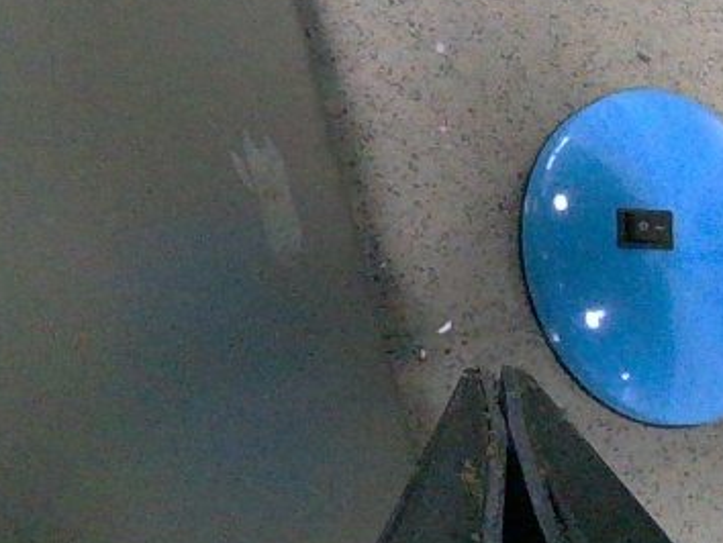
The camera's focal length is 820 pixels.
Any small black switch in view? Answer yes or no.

yes

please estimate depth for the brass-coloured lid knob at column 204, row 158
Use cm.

no brass-coloured lid knob visible

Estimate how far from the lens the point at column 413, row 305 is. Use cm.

29.2

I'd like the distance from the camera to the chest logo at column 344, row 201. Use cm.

not in view

